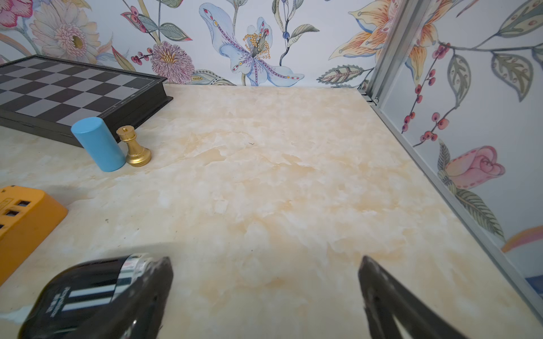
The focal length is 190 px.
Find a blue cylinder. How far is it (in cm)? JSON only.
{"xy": [91, 132], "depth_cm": 20.5}
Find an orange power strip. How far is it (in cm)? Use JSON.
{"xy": [42, 208], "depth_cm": 17.7}
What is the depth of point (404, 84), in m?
0.40
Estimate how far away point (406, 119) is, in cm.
39.3
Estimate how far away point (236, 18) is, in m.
0.37
